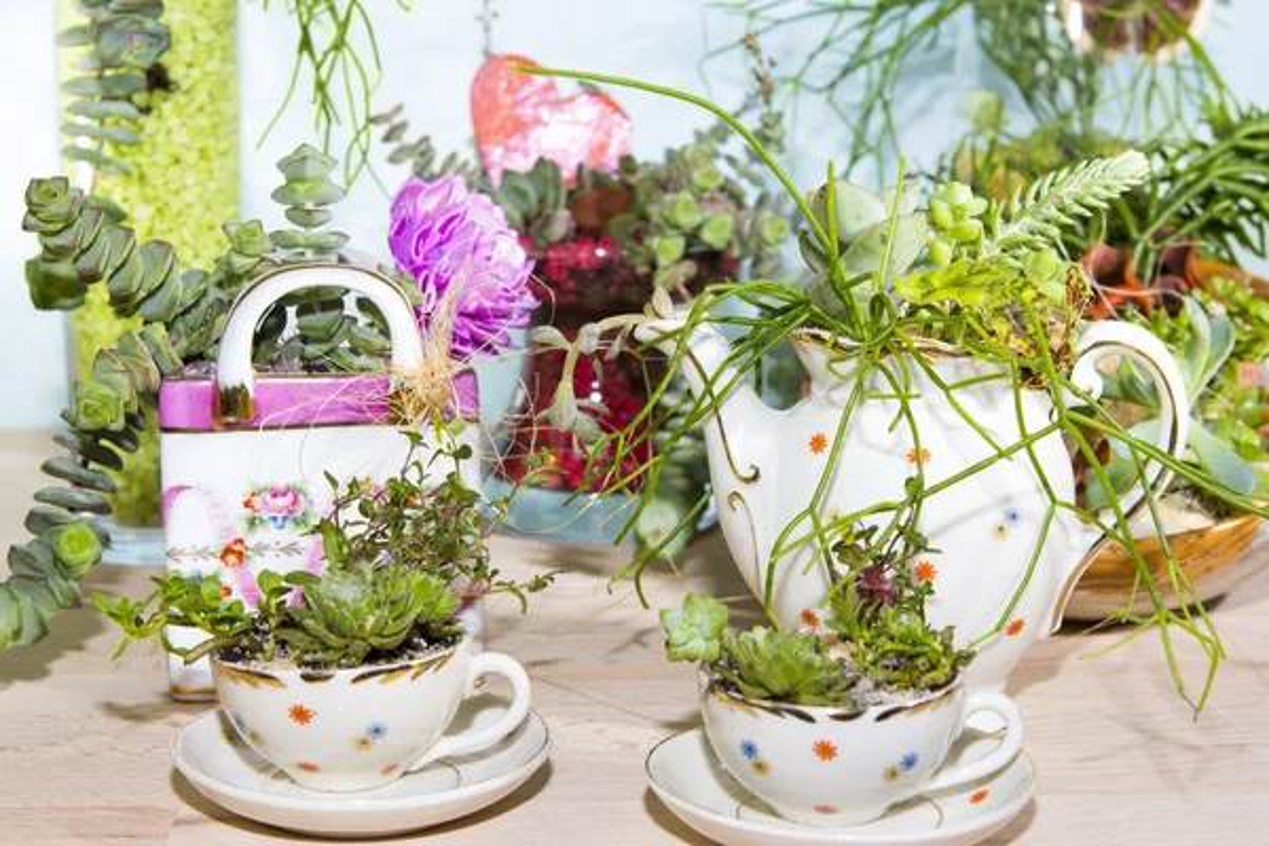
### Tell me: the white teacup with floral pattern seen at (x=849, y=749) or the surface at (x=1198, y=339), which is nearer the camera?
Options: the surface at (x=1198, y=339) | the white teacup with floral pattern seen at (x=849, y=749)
the white teacup with floral pattern seen at (x=849, y=749)

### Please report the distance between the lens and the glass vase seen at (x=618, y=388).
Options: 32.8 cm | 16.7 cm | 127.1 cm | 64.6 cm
127.1 cm

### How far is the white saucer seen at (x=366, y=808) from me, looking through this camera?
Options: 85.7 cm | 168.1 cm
85.7 cm

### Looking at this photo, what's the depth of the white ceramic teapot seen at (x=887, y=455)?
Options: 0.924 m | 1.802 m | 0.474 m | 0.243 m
0.924 m

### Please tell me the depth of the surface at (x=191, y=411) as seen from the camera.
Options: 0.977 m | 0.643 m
0.977 m

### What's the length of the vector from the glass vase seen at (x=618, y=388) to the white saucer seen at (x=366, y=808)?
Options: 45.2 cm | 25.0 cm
45.2 cm

